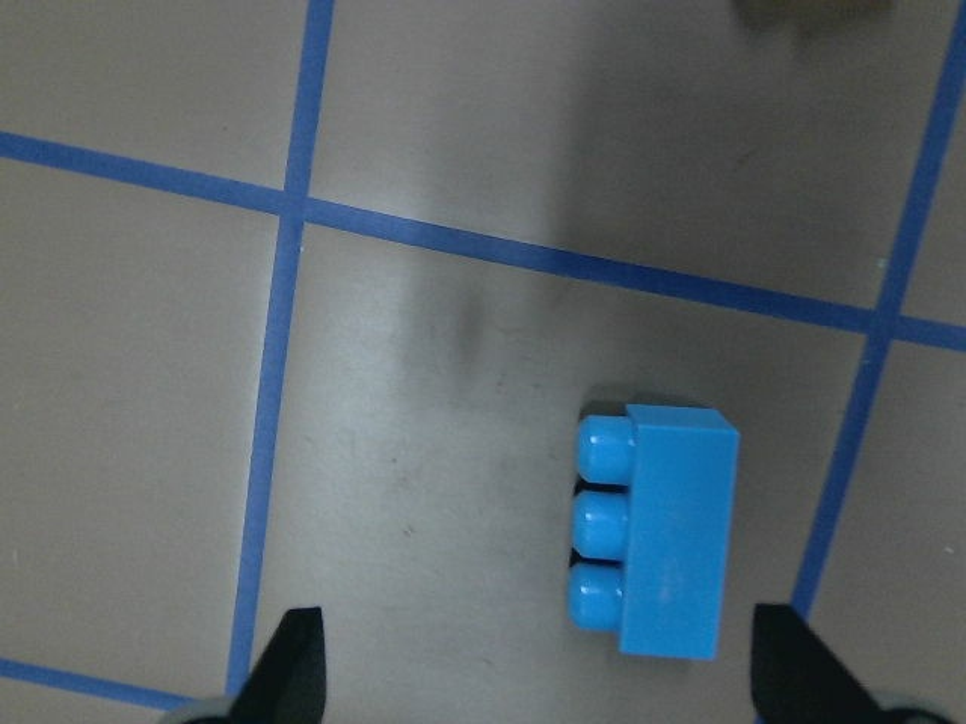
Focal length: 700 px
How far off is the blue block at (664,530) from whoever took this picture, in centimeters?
25.1
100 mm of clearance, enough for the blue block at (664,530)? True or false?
True.
